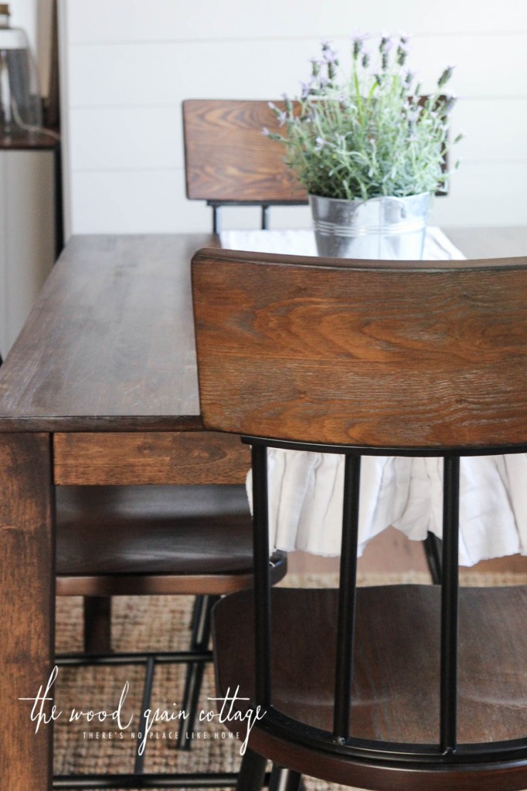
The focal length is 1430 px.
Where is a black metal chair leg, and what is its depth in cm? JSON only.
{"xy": [196, 667], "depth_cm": 216.5}
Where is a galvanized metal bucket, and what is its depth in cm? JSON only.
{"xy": [371, 227], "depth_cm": 194.2}
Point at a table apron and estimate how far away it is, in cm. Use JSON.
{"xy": [150, 458], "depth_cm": 160.9}
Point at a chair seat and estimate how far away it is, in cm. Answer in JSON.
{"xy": [153, 539], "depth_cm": 184.4}
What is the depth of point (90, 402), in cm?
158.8
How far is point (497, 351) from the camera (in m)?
1.347
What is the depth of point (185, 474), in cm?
161.6
